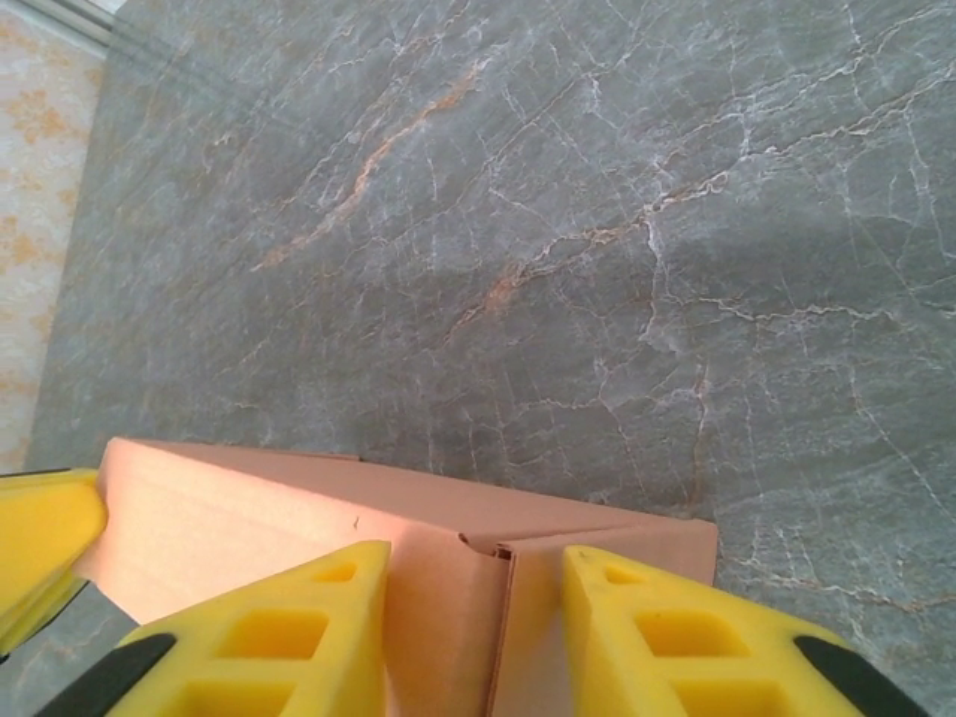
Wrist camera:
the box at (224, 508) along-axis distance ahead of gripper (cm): 3.5
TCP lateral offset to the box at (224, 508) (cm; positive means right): -5.9
